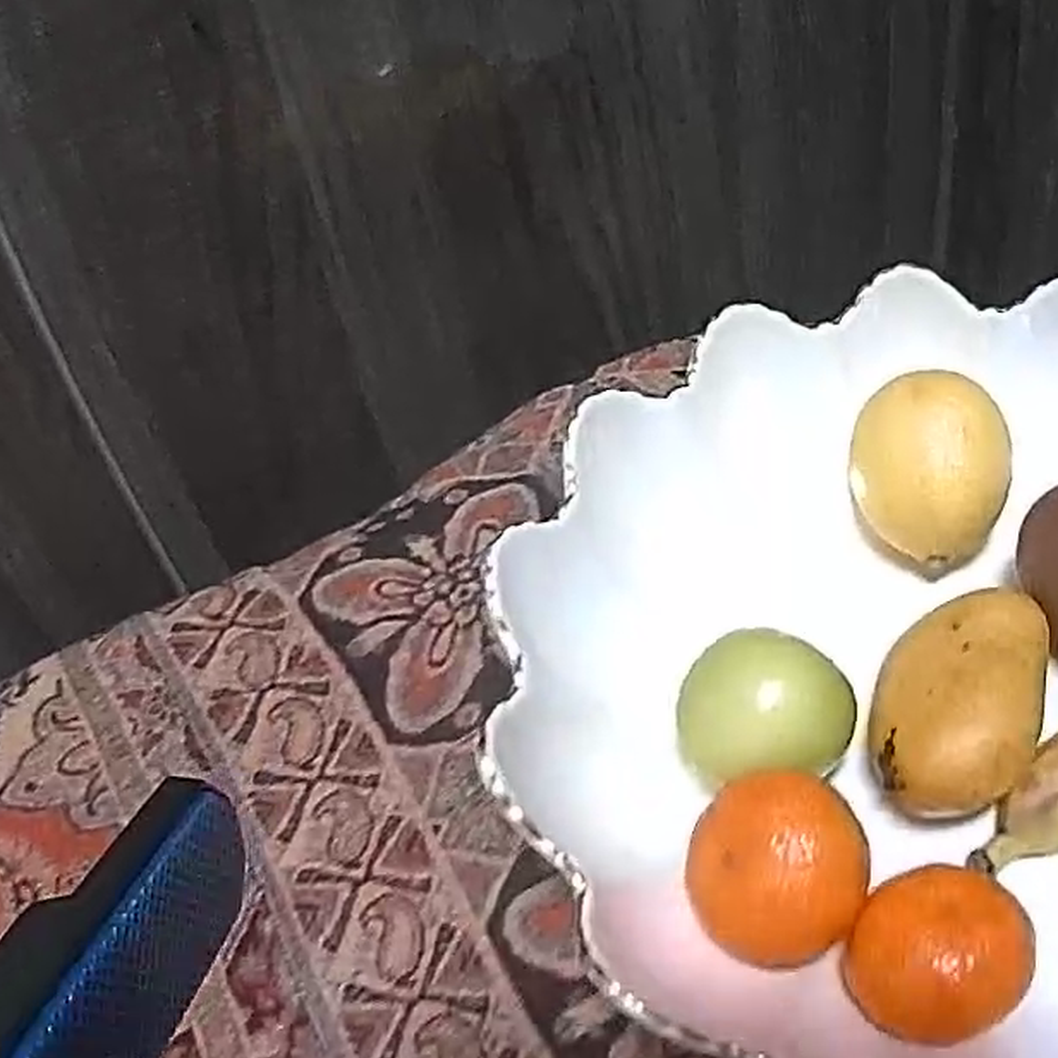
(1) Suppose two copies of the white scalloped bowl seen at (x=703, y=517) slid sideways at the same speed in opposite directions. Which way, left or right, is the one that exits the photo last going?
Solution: left
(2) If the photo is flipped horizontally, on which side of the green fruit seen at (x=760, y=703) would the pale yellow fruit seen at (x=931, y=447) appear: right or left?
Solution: left
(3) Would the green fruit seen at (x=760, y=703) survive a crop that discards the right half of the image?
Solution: no
